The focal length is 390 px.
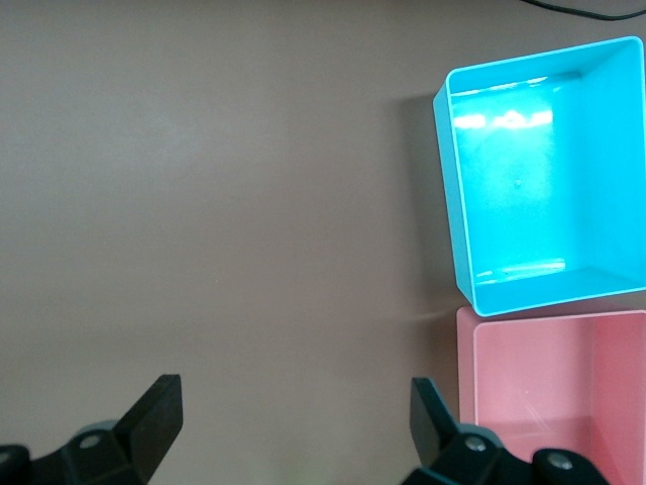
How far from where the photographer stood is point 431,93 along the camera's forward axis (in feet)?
1.876

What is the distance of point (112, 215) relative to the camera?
23.65 inches

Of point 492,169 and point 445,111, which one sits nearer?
point 445,111

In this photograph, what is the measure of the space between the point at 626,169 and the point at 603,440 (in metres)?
0.428

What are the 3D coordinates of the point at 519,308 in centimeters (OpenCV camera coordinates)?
(25.3, 8.4, 50.6)

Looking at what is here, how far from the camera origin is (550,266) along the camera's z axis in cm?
60.5

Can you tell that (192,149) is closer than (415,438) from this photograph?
No

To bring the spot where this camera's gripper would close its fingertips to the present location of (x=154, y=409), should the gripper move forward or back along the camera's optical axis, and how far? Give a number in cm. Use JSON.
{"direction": "back", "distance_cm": 3.8}

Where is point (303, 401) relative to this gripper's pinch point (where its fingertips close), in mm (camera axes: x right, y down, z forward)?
(-26, 199, 477)

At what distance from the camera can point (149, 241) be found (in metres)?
0.606

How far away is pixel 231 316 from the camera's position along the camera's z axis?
621 mm

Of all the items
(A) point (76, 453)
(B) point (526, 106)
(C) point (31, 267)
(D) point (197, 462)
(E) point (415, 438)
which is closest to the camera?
(A) point (76, 453)

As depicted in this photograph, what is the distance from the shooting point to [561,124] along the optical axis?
574mm

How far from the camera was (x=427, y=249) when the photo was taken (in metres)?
0.604

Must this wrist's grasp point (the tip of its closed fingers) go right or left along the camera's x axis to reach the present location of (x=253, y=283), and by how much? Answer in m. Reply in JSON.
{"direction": "left", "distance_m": 0.102}

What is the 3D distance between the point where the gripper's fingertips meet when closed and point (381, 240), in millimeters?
454

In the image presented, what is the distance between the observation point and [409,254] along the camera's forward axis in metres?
0.605

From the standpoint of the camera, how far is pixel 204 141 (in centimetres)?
58.4

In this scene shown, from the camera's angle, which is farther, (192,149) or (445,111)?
(192,149)

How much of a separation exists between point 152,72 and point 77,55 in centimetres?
11.3

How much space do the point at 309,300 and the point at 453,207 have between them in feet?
0.847

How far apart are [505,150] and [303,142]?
0.991 feet

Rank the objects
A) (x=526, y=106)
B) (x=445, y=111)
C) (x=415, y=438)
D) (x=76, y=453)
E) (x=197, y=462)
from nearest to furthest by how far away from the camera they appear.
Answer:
(x=76, y=453), (x=415, y=438), (x=445, y=111), (x=526, y=106), (x=197, y=462)

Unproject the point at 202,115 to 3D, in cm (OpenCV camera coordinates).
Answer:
(-18.3, -19.1, 57.9)

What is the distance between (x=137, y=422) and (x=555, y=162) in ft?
2.100

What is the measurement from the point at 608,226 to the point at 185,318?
25.58 inches

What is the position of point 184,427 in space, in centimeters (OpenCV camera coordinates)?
(-23.7, 30.7, 64.9)
